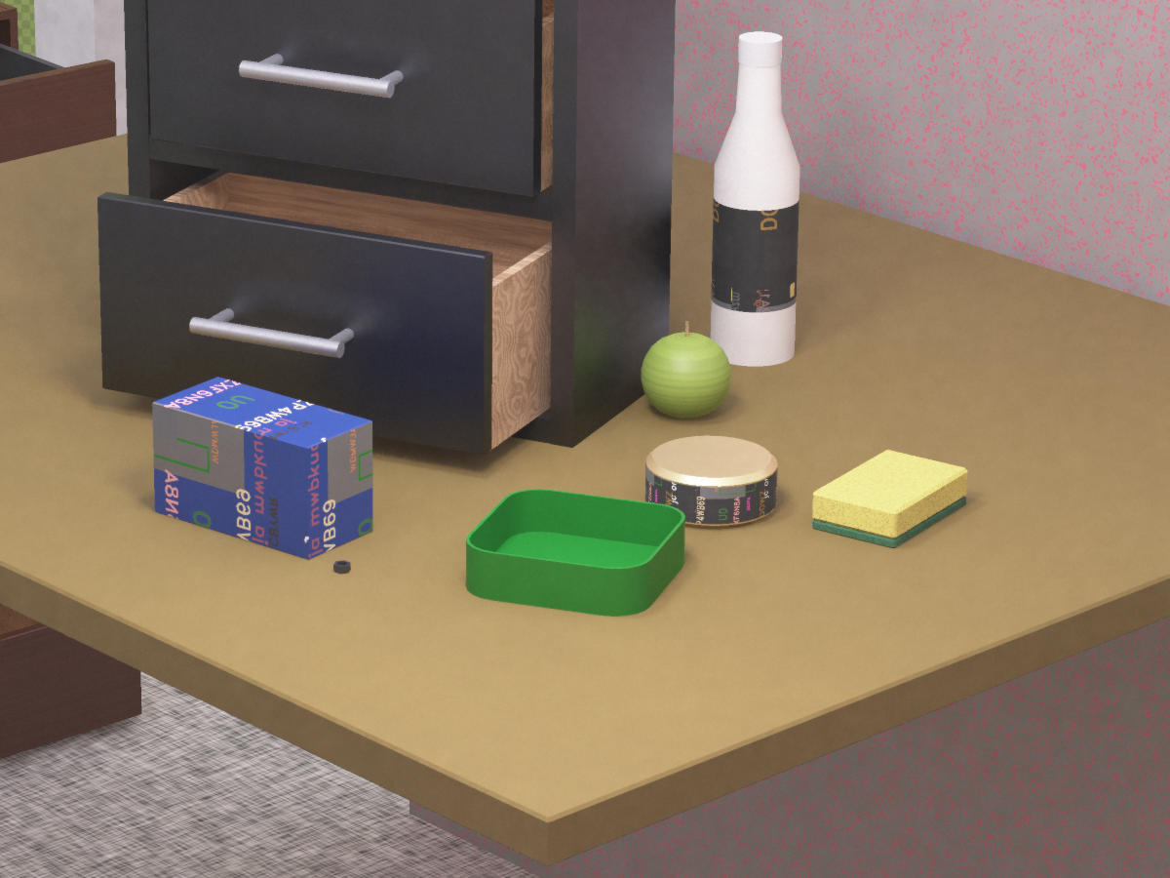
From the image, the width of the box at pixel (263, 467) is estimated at 0.1m.
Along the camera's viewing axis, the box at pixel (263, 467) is 2.8m out.
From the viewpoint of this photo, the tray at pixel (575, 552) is 2.8m away.
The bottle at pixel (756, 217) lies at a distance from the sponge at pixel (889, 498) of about 0.3m.
